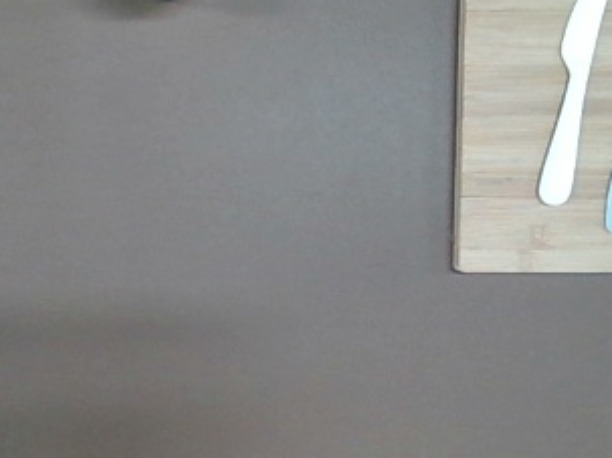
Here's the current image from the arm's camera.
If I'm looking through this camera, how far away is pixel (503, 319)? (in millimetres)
The depth is 608 millimetres.
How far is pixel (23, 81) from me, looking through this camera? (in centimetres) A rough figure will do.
57 centimetres.
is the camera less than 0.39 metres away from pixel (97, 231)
No.
